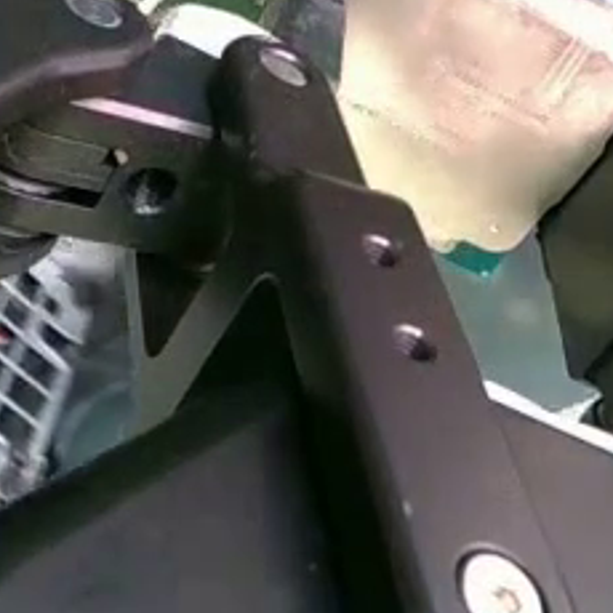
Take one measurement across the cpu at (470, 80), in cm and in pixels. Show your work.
True size ≈ 4.1 cm
Opposite edges: (345, 6), (597, 156)
Apparent size = √((597 - 345)² + (156 - 6)²) = 293 px
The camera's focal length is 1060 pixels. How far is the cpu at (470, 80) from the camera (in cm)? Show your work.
Depth = focal length × true size / apparent size = 1060 × 4.1 / 293 = 14.8 cm
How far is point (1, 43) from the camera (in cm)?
9.1
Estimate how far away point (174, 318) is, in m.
0.106
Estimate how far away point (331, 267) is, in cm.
8.1
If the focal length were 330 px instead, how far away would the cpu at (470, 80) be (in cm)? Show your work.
Depth = focal length × true size / apparent size = 330 × 4.1 / 293 = 4.6 cm
